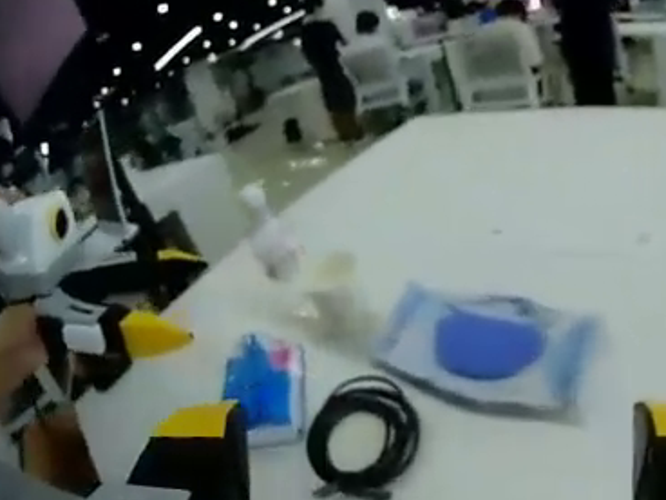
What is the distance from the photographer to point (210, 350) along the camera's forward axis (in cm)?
51.6

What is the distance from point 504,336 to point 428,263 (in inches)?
7.02

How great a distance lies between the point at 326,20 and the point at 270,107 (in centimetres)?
215.7

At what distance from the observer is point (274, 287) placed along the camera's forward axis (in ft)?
1.93

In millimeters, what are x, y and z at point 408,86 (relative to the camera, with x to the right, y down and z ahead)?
(560, -1340, 2895)

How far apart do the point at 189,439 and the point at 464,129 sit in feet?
3.11

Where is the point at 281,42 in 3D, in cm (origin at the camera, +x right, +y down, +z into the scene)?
(-88.3, -285.8, 484.8)

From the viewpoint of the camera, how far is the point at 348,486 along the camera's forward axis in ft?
0.86

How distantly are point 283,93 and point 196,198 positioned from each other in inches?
130.64

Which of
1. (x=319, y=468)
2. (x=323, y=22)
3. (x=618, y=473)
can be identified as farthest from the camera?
(x=323, y=22)

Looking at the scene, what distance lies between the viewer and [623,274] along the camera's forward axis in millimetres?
318

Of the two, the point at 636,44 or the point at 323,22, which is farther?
the point at 323,22

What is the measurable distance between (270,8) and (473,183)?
17.606 feet

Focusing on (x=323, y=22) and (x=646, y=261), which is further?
(x=323, y=22)

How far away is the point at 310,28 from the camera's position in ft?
10.57

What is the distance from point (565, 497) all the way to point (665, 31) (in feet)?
9.82

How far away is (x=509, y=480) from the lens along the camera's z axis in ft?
0.72

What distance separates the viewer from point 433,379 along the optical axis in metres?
0.32

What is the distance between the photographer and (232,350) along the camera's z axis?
1.624 ft

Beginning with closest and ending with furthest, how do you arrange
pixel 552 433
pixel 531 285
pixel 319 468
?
pixel 552 433 < pixel 319 468 < pixel 531 285

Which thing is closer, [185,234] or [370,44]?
[185,234]

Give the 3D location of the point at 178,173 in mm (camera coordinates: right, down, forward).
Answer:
(-954, -440, 2158)

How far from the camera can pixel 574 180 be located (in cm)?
50.7
